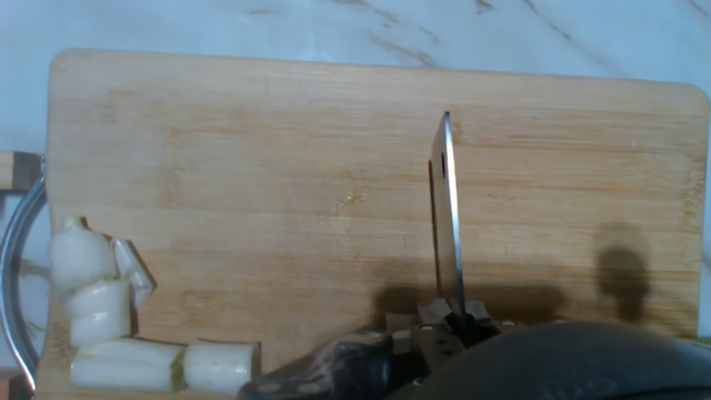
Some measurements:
Estimate the camera's range to the spot at pixel x=23, y=68. Answer: 11 in.
How far does the camera sit from the spot at pixel x=284, y=50? Answer: 11 in.
What's the depth to the spot at pixel x=417, y=212? Answer: 10 in.
What is the distance between the spot at pixel x=23, y=68 and the spot at pixel x=248, y=225, measured point to point? Answer: 6 in.
